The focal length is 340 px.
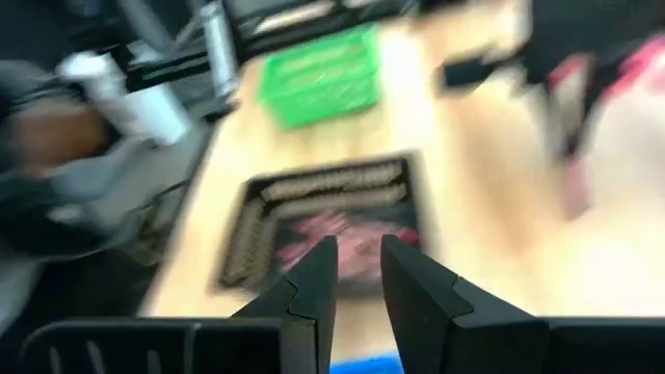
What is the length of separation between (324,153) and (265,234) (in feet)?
0.411

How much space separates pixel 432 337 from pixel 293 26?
671 mm

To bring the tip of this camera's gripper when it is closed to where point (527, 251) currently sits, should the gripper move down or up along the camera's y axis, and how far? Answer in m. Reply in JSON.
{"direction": "down", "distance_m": 0.028}

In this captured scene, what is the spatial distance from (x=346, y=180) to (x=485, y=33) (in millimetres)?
339

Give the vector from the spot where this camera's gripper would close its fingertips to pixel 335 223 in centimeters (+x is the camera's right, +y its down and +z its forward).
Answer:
(-0.6, 1.3, 19.5)

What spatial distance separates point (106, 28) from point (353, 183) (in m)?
0.570

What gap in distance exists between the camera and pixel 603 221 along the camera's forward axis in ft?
0.811

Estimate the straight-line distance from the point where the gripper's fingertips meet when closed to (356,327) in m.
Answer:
0.159

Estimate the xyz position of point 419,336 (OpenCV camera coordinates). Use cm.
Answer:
(2.0, 3.4, 7.7)

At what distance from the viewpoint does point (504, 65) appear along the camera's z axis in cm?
26.6

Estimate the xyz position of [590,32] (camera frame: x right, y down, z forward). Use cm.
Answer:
(15.3, -9.2, 19.6)

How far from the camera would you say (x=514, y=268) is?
0.794 feet

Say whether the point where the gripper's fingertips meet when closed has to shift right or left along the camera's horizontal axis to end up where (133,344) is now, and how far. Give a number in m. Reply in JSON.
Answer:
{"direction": "left", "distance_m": 0.031}

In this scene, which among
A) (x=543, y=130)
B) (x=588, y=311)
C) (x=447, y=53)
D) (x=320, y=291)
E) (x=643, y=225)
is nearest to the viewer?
(x=320, y=291)

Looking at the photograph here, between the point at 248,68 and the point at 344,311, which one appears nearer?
the point at 344,311

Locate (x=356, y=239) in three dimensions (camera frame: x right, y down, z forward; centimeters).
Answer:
(2.2, 4.3, 28.5)

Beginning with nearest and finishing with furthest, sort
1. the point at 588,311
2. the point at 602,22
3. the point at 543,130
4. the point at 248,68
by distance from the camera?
1. the point at 602,22
2. the point at 588,311
3. the point at 543,130
4. the point at 248,68

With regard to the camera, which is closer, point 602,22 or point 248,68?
point 602,22

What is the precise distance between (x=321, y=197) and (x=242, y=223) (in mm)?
74

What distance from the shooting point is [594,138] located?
0.299m

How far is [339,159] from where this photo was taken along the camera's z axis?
37.6cm

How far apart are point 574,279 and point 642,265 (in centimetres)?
4.3

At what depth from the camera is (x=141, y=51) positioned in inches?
25.29

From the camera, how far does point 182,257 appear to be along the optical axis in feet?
1.114

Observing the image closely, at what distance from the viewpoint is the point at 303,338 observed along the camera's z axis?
0.156ft

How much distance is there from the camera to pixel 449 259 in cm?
26.1

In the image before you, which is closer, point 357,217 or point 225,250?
point 225,250
